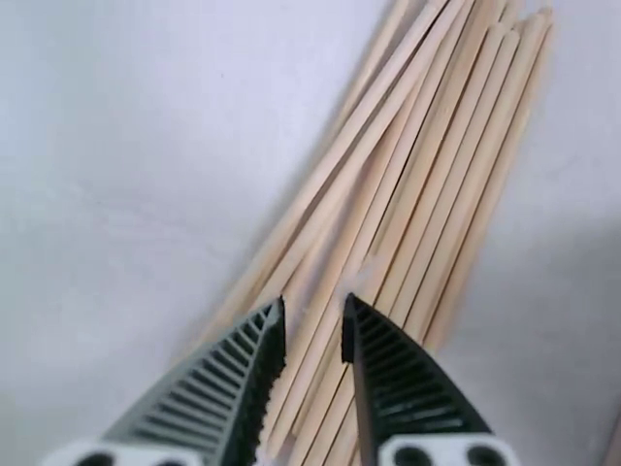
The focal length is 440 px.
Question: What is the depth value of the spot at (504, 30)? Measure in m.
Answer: Approximately 0.154 m.

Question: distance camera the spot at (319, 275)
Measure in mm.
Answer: It's roughly 152 mm from the lens.

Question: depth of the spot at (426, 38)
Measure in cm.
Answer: That's 15.5 cm.

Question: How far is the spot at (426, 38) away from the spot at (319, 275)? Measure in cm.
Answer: Best guess: 9.1 cm.

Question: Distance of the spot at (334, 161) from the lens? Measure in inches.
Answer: I'd estimate 6.0 in.

